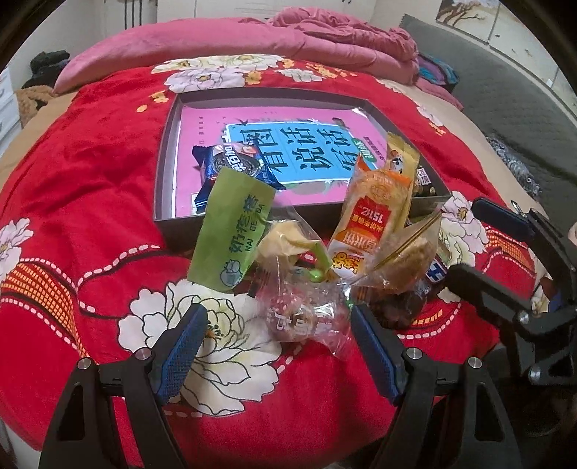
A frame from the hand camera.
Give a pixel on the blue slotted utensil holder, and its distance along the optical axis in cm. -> no blue slotted utensil holder visible
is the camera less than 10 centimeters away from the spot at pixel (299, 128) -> no
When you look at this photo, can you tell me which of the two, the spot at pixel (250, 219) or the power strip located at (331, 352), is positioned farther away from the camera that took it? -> not in the image
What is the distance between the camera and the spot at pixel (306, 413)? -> 10.7 centimeters
